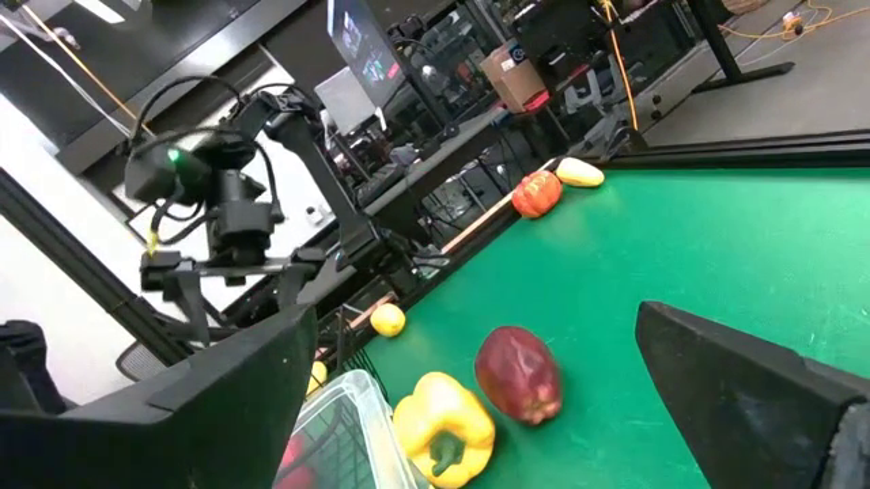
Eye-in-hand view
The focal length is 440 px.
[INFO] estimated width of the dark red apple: 3.1 inches.
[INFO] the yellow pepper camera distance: 12.8 inches.
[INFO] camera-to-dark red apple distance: 12.9 inches.
